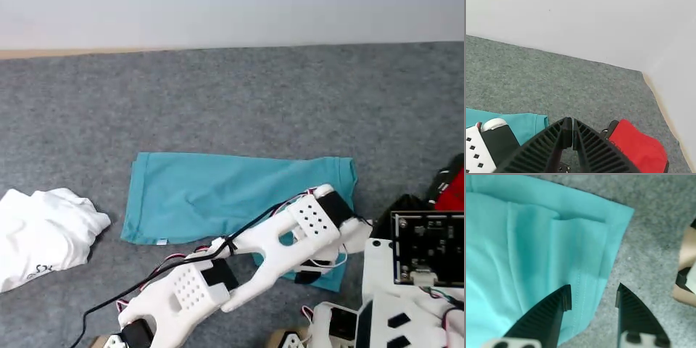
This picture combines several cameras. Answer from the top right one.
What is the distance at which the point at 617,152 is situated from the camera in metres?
0.10

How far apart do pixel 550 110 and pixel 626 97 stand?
0.26 meters

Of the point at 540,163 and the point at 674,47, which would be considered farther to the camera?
the point at 674,47

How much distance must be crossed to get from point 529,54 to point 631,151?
383 millimetres

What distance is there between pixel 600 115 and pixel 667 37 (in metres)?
0.36

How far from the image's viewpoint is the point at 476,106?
1.319ft

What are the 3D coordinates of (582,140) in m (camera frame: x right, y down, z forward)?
(0.001, 0.030, 0.108)

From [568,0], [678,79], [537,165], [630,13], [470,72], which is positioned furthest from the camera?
[678,79]

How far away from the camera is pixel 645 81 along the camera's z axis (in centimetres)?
71.6

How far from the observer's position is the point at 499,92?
0.45 m

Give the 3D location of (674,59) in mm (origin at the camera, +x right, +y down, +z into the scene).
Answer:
(310, -90, 640)

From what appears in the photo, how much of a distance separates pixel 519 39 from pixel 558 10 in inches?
5.56

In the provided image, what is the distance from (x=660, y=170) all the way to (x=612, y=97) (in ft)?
0.80

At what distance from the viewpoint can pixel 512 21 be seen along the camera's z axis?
528mm

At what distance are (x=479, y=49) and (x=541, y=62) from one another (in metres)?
0.16

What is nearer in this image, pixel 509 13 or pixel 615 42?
pixel 509 13

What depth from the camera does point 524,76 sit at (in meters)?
0.51

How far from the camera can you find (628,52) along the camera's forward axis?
0.67 m

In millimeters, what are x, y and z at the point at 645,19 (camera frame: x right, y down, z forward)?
(191, -198, 579)

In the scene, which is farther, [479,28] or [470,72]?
[479,28]

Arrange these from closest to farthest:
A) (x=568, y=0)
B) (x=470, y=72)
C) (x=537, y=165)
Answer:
1. (x=537, y=165)
2. (x=470, y=72)
3. (x=568, y=0)

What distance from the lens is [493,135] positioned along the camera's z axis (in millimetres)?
177

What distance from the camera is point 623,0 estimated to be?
525 mm
